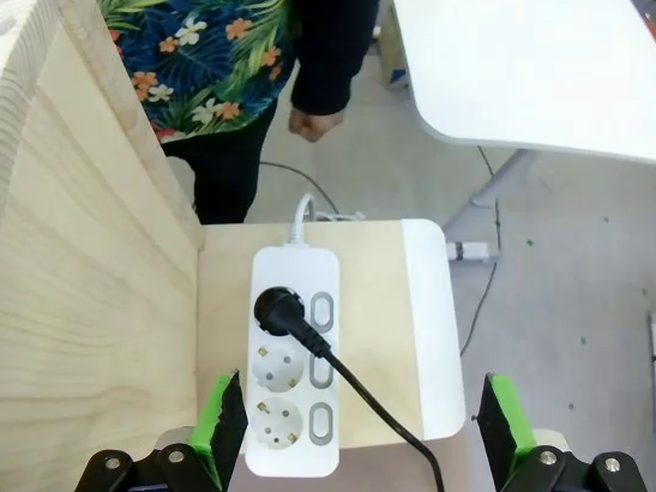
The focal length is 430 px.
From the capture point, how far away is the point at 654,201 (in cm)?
164.0

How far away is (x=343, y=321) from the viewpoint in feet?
1.192

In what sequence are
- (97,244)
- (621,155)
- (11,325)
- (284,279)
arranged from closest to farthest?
(11,325) → (97,244) → (284,279) → (621,155)

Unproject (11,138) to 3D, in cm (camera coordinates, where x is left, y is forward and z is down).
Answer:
(8.8, 9.6, -3.1)

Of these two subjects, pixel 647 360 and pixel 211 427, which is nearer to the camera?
pixel 211 427

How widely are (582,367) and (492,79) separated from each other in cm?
124.5

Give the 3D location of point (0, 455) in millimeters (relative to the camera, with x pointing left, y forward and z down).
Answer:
(85, 79, 52)

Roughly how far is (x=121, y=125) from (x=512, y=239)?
59.00 inches

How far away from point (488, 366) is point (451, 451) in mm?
1037

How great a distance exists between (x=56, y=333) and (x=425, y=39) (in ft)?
1.954

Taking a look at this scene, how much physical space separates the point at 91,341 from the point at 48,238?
50mm

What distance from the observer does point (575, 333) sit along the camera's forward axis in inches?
54.61

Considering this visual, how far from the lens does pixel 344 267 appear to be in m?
0.380

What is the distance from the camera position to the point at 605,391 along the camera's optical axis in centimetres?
132.4

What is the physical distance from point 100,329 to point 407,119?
1.558m

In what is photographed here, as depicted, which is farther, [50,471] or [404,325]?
[404,325]

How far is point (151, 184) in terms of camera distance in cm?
23.7

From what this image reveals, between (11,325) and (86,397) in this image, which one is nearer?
(11,325)

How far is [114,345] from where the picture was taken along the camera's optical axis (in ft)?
0.570

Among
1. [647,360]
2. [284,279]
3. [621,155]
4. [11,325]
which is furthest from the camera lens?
[647,360]

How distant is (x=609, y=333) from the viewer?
140.1 centimetres

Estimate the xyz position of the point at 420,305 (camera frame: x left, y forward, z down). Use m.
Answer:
(-0.081, 0.374, 0.052)

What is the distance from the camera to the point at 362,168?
149.0cm
